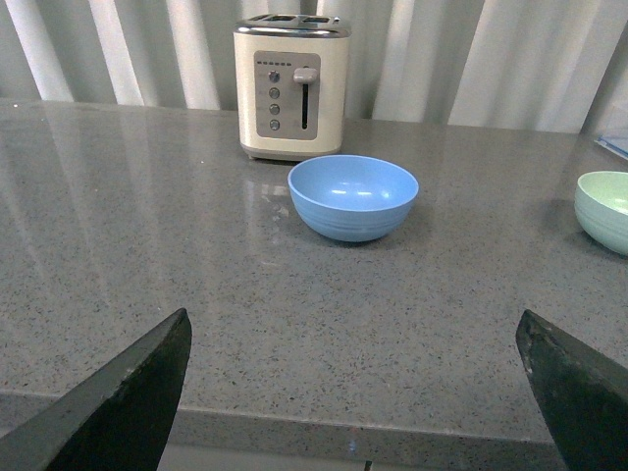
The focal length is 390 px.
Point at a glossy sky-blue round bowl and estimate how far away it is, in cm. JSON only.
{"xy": [353, 196], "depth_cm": 46.6}
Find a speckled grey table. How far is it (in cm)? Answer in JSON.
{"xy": [148, 246], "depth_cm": 38.4}
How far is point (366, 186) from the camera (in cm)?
46.3
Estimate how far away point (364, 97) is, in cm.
80.1
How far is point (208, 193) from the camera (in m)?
0.489
